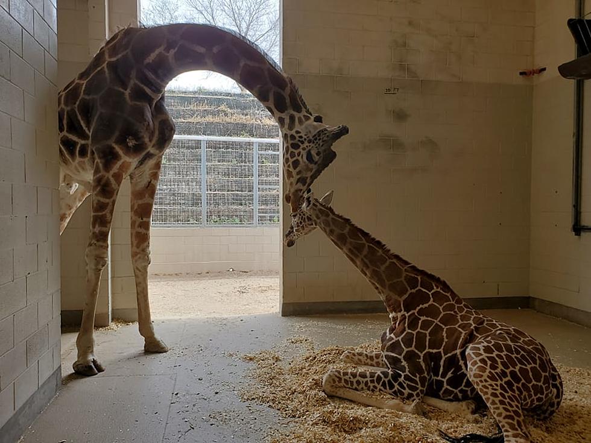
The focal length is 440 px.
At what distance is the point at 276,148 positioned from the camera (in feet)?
29.1

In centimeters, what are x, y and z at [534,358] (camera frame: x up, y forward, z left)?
(-67, 214, -117)

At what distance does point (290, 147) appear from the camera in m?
2.94

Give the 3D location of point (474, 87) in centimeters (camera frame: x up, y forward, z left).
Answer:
(153, 504, -206)

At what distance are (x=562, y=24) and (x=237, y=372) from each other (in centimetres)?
485

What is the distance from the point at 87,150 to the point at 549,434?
10.7ft

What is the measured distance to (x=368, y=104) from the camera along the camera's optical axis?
483 cm

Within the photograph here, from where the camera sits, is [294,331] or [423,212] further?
[423,212]

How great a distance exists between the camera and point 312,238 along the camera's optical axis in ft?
15.6

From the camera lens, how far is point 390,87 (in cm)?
488

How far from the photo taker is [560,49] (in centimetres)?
475

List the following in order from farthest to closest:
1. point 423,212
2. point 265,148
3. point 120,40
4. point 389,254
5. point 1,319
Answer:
point 265,148 > point 423,212 > point 120,40 > point 389,254 > point 1,319

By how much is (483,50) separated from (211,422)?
4846 mm

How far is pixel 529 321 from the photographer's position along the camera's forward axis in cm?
449

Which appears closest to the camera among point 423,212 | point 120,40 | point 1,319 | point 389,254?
point 1,319

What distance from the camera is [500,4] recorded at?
16.6 ft

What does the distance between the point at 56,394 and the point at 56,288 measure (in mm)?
627

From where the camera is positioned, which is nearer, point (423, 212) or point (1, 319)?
point (1, 319)

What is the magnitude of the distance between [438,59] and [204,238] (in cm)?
510

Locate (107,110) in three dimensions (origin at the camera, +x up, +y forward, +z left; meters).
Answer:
(0.75, 2.97, 1.27)

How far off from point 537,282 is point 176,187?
6.17m

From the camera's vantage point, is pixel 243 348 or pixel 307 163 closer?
pixel 307 163

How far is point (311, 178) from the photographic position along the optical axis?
2938 mm
